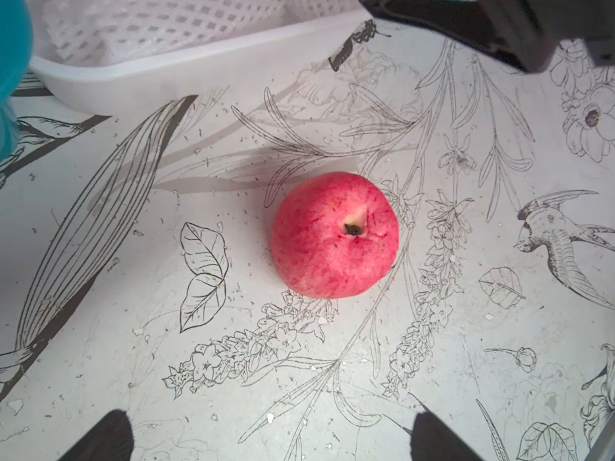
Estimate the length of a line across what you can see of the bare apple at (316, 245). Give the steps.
True size ≈ 7.4 cm
Opposite edges: (275, 266), (392, 208)
Size in the image = √((392 − 275)² + (266 − 208)²) = 131 px
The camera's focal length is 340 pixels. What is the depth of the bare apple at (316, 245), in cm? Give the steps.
Distance from the camera = focal length × true size ÷ size in the image = 340 × 7.4 ÷ 131 = 19.2 cm
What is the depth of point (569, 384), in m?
0.295
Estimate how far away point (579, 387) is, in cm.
29.7
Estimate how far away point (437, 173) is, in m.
0.286
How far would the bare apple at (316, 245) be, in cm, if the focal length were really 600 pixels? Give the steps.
Distance from the camera = focal length × true size ÷ size in the image = 600 × 7.4 ÷ 131 = 33.9 cm
